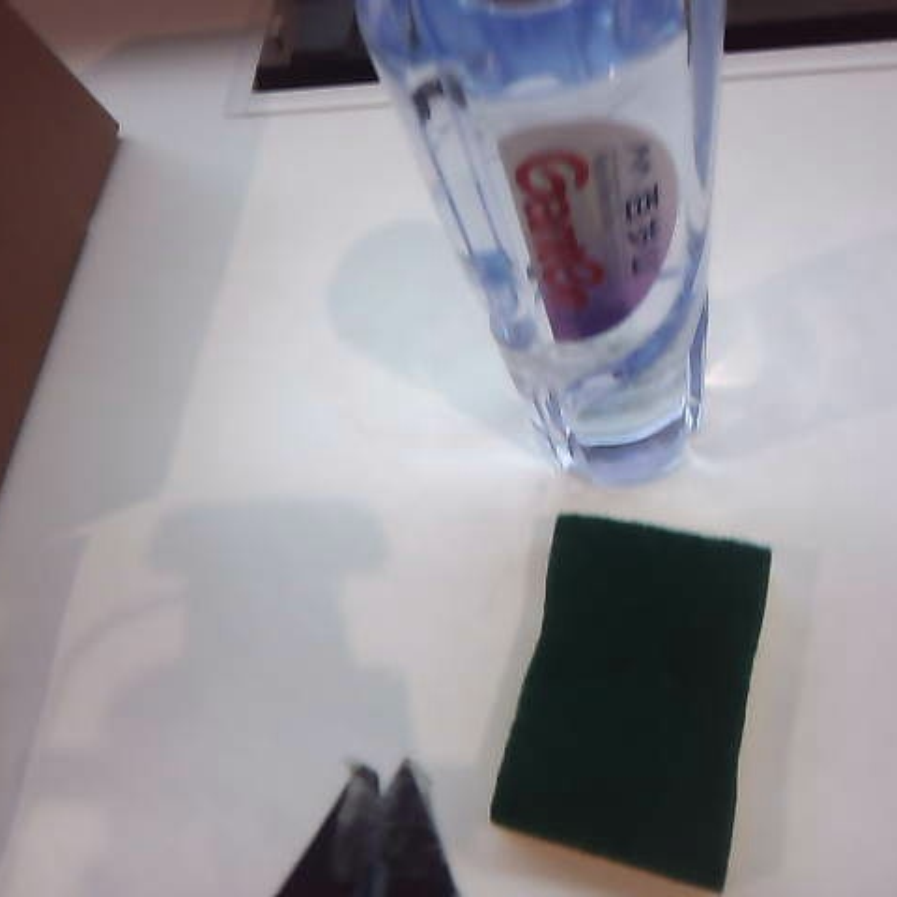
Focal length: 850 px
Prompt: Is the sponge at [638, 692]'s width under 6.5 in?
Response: Yes.

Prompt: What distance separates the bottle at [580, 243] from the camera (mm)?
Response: 162 mm.

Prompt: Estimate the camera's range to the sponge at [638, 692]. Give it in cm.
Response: 26.0 cm.

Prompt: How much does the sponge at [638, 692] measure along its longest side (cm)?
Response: 9.9 cm.

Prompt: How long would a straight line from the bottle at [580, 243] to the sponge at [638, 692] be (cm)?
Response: 15.3 cm.

